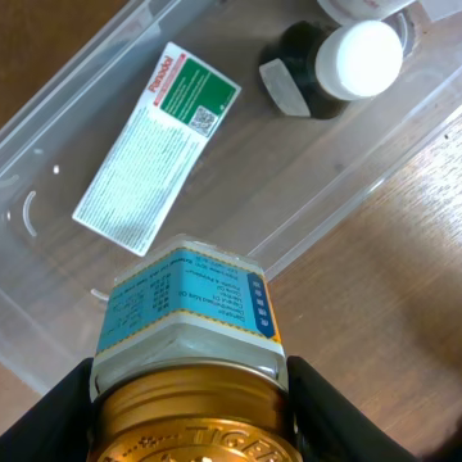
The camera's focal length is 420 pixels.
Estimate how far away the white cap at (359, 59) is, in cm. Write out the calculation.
Physical size ≈ 2.9 cm
Opposite edges: (349, 26), (370, 96)
Size in pixels = √((370 − 349)² + (96 − 26)²) = 73 px
Distance from the camera = focal length × physical size ÷ size in pixels = 420 × 2.9 ÷ 73 = 16.7 cm
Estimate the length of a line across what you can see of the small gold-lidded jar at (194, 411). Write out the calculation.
Physical size ≈ 3.5 cm
Opposite edges: (98, 411), (290, 411)
Size in pixels = 290 − 98 = 192 px
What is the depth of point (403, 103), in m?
0.286
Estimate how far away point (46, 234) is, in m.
0.292
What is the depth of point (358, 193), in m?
0.293
